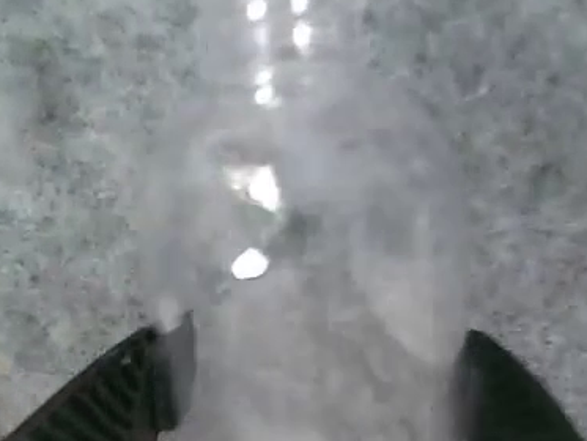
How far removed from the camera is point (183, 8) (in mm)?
122

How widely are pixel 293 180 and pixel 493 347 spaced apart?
1.82 inches

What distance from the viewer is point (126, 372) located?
0.382 feet

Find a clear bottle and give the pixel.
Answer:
(296, 262)

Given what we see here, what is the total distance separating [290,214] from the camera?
0.125 m

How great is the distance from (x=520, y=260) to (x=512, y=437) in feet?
0.156

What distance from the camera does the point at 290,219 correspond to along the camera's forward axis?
125 mm

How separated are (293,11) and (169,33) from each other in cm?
2.2

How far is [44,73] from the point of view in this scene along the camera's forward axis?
129mm

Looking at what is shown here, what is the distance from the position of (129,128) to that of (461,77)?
61 mm

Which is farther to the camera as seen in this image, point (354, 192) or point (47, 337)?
point (47, 337)

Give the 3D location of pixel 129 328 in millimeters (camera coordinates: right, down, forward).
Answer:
(-36, 24, 155)

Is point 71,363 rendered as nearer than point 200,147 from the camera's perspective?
No

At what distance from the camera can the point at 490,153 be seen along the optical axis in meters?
0.132

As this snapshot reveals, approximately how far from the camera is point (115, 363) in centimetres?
11.8

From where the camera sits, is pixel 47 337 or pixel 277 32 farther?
pixel 47 337

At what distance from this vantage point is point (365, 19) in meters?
0.122

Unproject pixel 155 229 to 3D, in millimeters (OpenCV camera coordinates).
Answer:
(-27, 2, 137)
